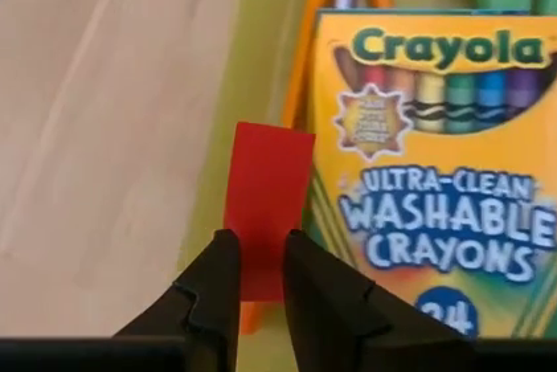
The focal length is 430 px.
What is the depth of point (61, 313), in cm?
15.7
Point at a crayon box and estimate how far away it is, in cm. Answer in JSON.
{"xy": [451, 171], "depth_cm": 10.8}
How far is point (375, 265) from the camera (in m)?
0.106
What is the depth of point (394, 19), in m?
0.119
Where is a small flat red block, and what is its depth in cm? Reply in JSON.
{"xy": [270, 184], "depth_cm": 10.4}
